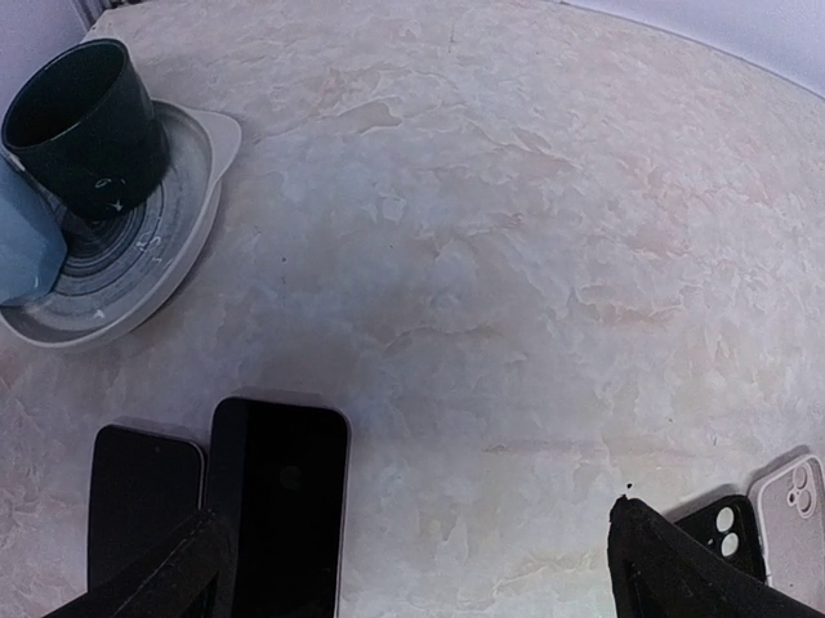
Q1. To move the grey-blue cup closer to the middle of the picture, which way would it have to go, right or left?
A1. right

Q2. If the gripper sweeps from the far left of the camera view to the far right, does it pass the black mug after or before passing its current position?
A2. before

